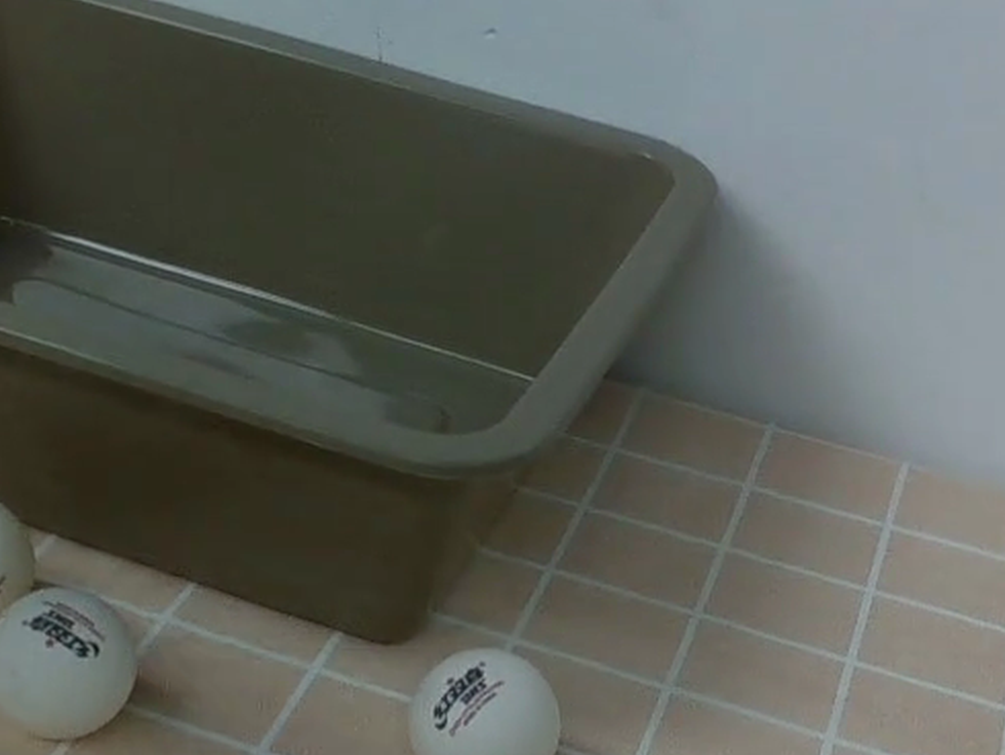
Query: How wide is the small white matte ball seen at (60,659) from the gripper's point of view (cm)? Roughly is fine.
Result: About 4 cm.
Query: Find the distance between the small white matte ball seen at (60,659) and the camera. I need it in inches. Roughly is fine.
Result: About 19 in.
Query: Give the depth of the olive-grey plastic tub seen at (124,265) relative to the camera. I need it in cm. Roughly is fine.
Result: About 71 cm.
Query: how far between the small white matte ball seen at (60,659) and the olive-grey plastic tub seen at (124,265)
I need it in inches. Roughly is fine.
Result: About 11 in.
